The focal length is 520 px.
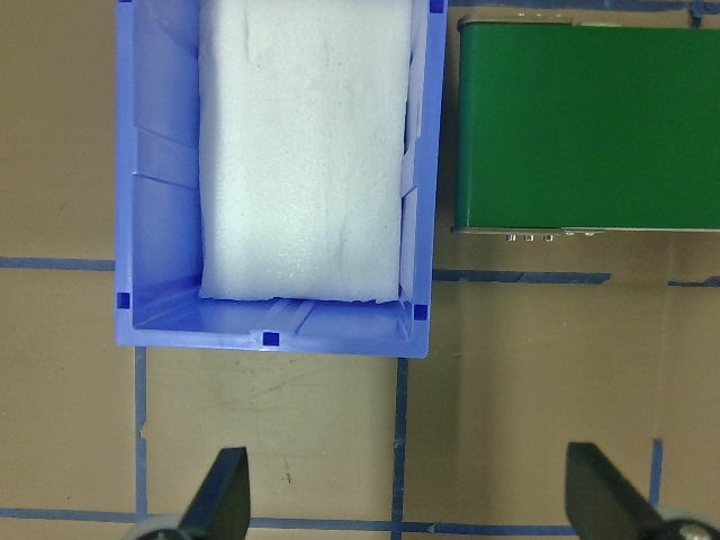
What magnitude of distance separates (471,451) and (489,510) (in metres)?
0.059

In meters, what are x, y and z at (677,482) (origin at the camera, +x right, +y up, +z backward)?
(0.294, -0.197, -0.486)

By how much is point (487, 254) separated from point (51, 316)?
40.0 centimetres

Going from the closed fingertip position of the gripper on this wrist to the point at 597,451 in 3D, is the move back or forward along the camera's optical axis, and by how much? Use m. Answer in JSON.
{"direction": "back", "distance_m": 0.022}

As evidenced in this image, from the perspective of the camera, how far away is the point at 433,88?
1.052ft

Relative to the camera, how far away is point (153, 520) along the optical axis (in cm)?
48.9

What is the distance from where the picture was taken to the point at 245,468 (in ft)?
0.471

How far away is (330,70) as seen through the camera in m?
0.422

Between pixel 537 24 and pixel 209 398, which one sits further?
pixel 209 398

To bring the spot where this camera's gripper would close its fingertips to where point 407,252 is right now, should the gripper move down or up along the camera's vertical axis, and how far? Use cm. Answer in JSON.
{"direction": "up", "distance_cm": 7.2}

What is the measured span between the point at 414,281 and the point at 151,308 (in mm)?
182

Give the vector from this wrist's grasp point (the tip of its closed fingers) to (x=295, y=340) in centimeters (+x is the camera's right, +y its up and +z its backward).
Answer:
(-5.6, 1.4, -17.3)

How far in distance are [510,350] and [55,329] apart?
415 millimetres

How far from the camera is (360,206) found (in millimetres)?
431

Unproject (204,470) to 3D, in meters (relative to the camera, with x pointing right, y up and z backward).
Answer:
(-0.148, -0.185, -0.486)

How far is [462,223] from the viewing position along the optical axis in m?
0.395

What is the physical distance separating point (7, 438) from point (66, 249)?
188mm

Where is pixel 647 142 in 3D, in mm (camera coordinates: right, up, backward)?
(212, 97, -389)

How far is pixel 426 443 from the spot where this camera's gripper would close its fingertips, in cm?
34.1

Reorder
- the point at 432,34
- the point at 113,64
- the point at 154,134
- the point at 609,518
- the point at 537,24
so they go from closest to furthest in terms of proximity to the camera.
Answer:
the point at 609,518, the point at 432,34, the point at 154,134, the point at 537,24, the point at 113,64

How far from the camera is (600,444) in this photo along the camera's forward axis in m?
0.483

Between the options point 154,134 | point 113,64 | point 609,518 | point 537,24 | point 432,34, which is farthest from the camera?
point 113,64

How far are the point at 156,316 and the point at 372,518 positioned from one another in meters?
0.280

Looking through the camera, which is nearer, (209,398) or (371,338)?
(371,338)

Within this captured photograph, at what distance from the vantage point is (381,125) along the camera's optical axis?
1.394 feet

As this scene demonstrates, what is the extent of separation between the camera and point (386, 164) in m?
0.428

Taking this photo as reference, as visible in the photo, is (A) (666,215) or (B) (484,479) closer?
(A) (666,215)
